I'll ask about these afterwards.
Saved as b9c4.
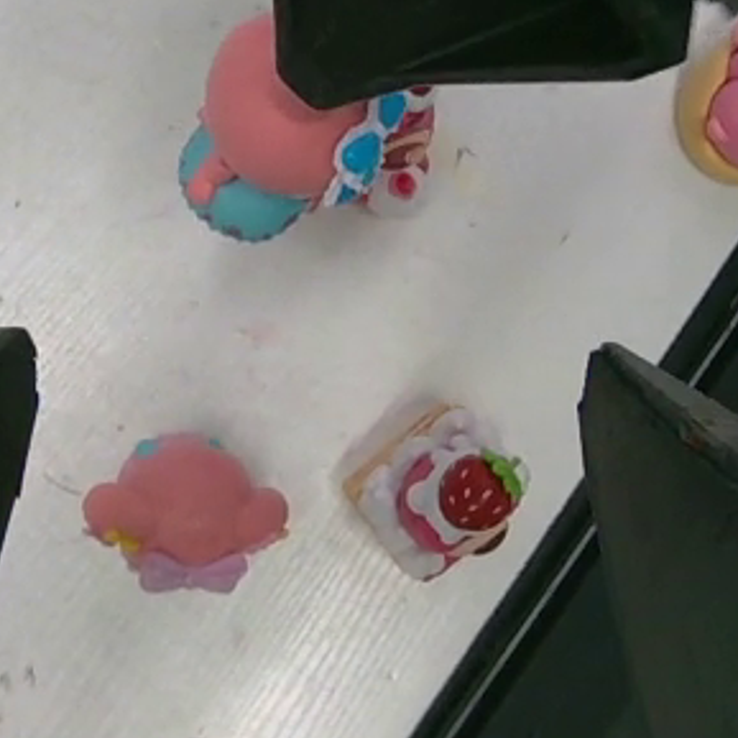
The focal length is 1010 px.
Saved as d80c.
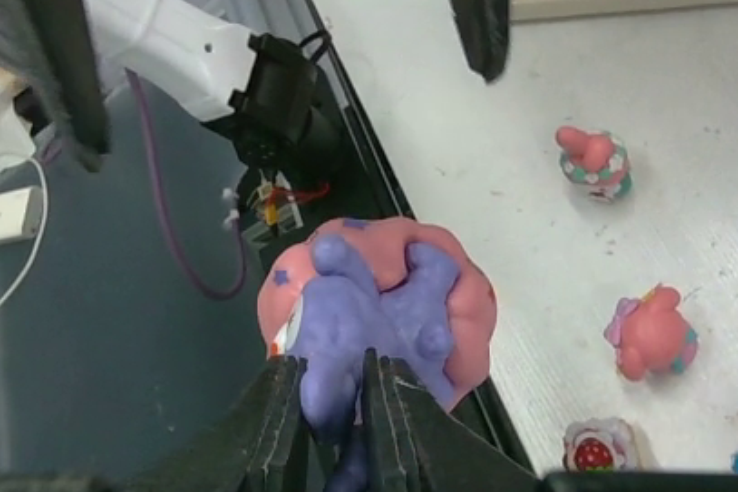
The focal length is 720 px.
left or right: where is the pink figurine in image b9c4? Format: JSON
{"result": "left"}
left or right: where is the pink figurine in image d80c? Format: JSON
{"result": "right"}
